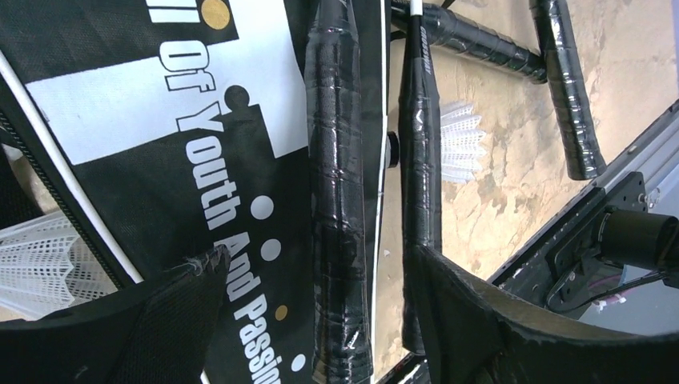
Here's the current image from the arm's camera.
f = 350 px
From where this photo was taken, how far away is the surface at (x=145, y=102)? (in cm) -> 12.5 cm
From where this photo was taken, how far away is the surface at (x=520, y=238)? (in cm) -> 35.7 cm
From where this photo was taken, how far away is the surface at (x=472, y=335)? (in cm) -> 8.7 cm
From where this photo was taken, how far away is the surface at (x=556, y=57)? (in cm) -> 28.0 cm
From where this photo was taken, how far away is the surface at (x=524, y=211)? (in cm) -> 35.4 cm
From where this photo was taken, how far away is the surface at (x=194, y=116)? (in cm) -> 13.8 cm
